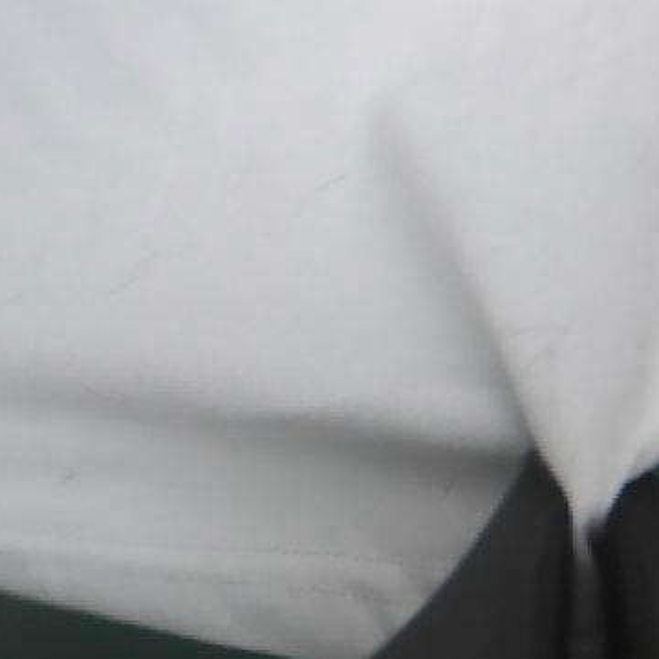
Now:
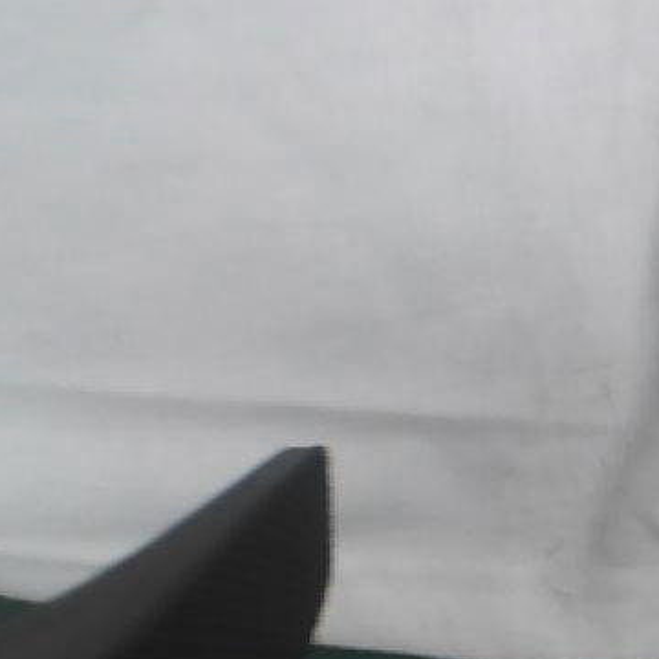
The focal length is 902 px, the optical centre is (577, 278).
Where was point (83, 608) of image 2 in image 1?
on the gripper
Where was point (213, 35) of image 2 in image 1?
out of view
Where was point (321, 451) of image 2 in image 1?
on the gripper
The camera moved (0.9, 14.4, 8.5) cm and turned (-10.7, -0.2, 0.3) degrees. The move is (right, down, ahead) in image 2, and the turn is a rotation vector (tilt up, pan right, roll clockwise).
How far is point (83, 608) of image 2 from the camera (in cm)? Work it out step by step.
In image 1: it moves with the camera, so can't triangulate
Depth ≈ 8.0 cm
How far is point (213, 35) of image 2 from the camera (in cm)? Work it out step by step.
In image 1: out of view, so can't triangulate
Depth ≈ 17.7 cm
